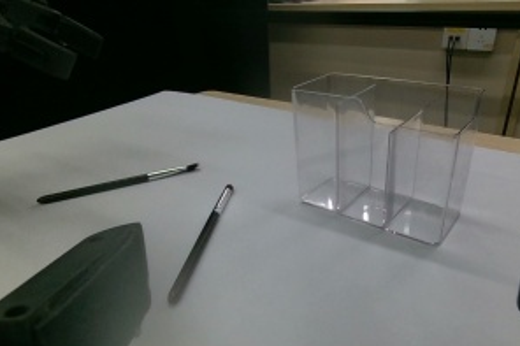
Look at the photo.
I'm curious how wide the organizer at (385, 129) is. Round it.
13 cm

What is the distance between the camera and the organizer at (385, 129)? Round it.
26 cm

